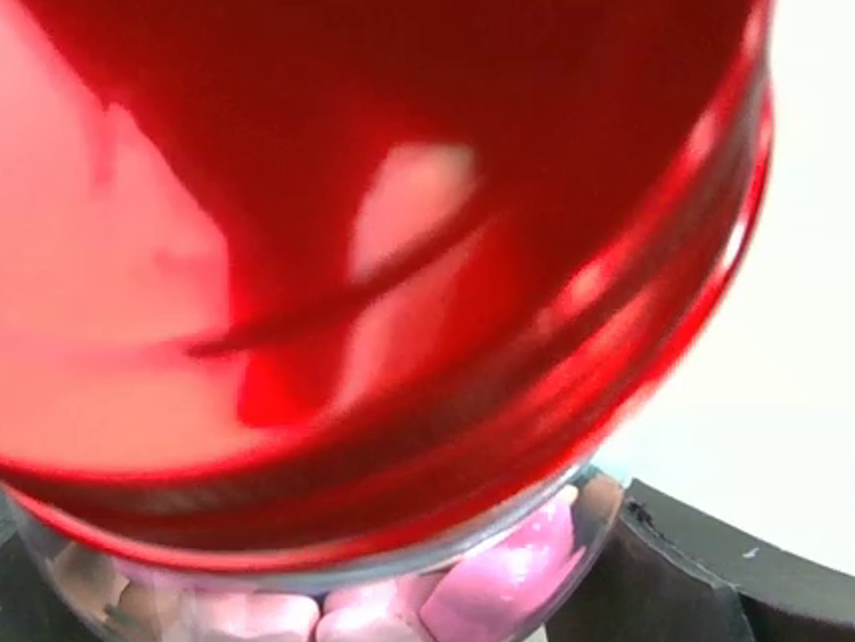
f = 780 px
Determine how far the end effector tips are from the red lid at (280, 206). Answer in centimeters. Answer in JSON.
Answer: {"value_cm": 10.3}
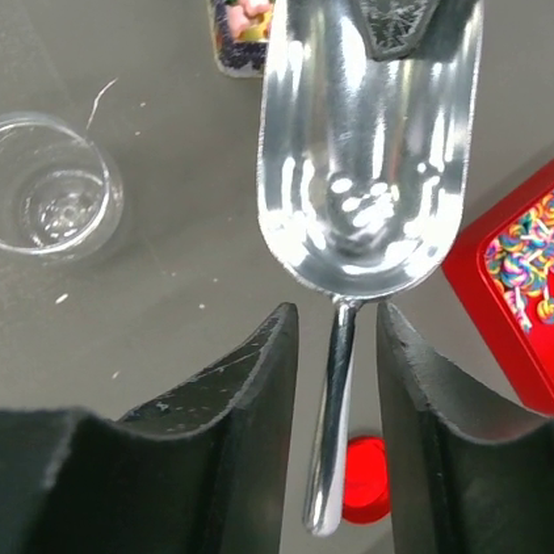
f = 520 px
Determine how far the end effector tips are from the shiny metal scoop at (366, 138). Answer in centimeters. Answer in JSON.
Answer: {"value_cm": 5.0}
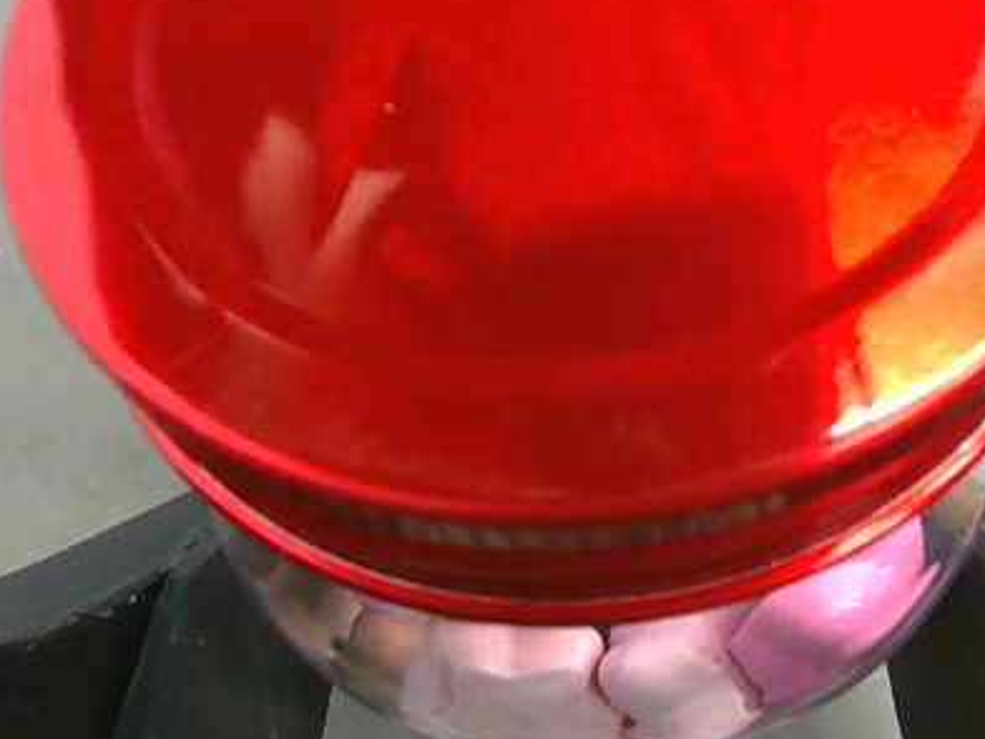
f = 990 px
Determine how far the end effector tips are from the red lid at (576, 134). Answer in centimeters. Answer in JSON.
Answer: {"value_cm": 10.5}
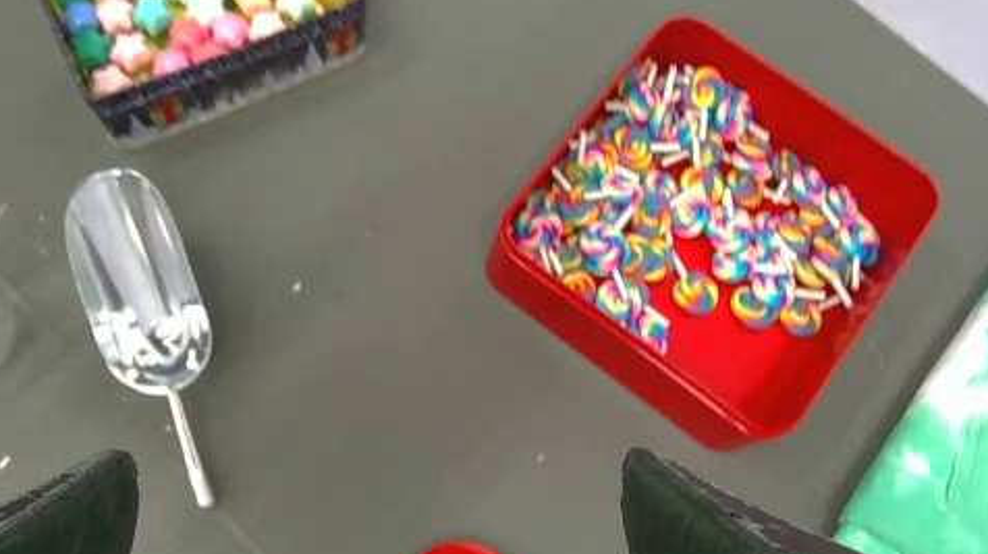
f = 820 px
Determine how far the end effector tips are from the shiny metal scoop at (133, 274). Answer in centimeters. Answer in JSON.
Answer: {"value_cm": 30.8}
